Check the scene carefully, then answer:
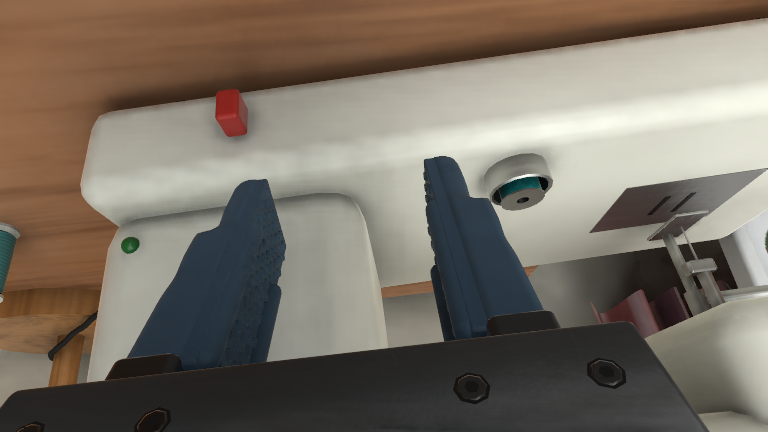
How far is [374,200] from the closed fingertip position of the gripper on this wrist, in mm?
72

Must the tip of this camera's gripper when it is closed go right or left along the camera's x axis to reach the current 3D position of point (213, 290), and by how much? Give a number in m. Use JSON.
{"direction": "left", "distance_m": 0.027}

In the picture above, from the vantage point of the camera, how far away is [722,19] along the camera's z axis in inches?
8.96

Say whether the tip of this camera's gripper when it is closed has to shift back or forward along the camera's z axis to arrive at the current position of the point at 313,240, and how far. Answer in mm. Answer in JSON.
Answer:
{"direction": "forward", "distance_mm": 44}

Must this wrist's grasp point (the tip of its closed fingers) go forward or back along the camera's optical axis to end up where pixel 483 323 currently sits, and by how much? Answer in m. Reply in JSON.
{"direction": "back", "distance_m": 0.071}

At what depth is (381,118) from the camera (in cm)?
20.0

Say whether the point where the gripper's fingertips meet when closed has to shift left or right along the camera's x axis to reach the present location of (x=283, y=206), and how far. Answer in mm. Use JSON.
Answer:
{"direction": "left", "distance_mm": 35}

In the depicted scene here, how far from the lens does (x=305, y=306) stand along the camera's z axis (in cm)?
18.4

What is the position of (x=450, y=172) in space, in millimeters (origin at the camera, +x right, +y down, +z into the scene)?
(20, -13, 133)

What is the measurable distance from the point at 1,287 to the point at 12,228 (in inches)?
1.64

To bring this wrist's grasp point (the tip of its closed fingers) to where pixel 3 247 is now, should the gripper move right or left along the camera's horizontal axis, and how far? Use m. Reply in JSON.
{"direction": "left", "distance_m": 0.248}

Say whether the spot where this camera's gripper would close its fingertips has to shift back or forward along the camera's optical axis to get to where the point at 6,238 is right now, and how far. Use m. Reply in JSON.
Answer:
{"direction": "forward", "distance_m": 0.156}

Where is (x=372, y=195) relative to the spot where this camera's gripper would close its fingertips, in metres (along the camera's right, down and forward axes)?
(0.005, -0.006, 0.067)

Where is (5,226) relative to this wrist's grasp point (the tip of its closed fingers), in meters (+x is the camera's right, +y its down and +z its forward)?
(-0.250, 0.011, 0.157)

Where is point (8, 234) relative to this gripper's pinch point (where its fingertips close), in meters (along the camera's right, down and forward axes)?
(-0.249, 0.017, 0.158)

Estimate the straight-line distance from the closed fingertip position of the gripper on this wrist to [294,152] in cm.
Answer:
5.6

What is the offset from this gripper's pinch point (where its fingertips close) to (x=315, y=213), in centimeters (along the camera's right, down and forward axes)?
(-2.0, 0.3, 5.0)

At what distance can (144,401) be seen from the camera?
2.51 inches
